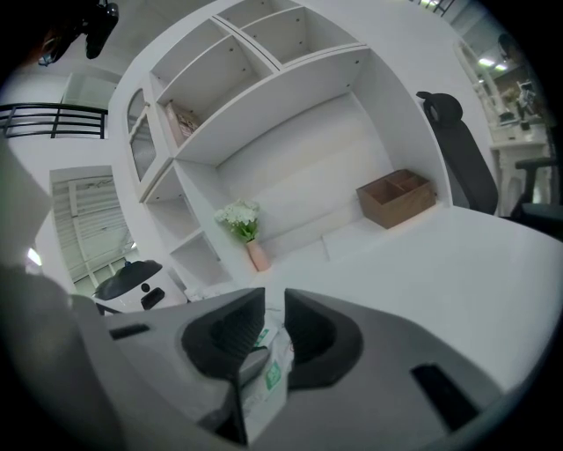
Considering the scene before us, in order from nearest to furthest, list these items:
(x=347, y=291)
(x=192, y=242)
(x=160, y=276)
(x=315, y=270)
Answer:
(x=347, y=291), (x=315, y=270), (x=192, y=242), (x=160, y=276)

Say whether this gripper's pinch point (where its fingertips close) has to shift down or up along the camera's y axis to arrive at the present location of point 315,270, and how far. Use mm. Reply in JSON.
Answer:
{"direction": "down", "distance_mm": 73}

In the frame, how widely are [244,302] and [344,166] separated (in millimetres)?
540

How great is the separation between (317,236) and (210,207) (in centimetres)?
41.9

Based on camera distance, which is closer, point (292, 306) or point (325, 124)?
point (292, 306)

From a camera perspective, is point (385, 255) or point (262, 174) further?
point (262, 174)

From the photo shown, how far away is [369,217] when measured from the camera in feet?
1.336

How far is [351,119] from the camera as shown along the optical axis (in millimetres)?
394

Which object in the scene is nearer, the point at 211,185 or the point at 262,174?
the point at 211,185

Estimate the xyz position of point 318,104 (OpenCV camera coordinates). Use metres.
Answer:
(0.168, -0.479, 0.408)

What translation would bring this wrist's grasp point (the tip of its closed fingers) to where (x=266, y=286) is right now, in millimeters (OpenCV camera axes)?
(-23, 138, 277)

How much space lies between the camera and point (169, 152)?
322 millimetres

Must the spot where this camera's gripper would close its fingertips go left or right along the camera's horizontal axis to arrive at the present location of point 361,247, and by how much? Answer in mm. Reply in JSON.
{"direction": "right", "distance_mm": 228}

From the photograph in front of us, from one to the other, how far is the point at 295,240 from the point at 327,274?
0.263 meters

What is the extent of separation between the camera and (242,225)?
1.420ft

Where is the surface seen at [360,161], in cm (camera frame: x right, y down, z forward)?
(32.3, -24.1, 43.0)

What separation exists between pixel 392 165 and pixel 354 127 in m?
0.210

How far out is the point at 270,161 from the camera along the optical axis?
51.2 cm

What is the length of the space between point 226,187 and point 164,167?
0.269 m

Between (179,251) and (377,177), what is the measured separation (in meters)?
0.868

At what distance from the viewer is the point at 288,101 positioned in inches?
13.43

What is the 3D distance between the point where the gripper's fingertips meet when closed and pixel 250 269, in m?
0.402

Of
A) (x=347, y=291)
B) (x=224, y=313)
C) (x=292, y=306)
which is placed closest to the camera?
(x=224, y=313)

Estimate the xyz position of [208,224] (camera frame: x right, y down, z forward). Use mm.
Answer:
(-213, -1, 390)

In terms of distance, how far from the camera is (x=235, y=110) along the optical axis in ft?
0.950

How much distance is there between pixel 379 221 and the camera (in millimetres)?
331

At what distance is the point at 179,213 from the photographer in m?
0.566
